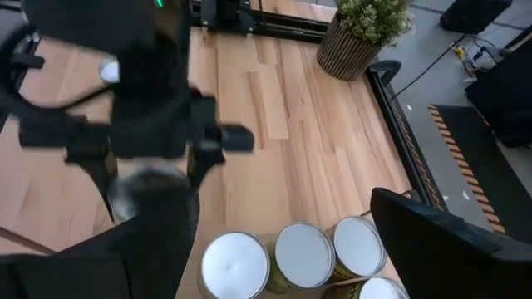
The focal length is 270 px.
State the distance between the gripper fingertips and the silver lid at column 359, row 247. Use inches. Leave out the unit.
9.4

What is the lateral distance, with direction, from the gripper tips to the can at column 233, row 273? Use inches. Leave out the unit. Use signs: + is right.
-1.6

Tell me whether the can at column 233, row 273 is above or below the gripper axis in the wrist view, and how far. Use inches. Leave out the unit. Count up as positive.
-5.8

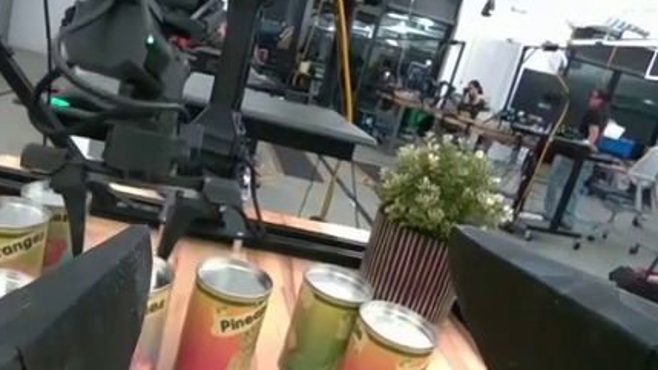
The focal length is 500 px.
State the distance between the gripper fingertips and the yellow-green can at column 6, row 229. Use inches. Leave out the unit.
14.8

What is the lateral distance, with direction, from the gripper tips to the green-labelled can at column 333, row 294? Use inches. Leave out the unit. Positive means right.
+2.1

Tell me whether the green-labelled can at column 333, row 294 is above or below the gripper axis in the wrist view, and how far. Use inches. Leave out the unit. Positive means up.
-8.3

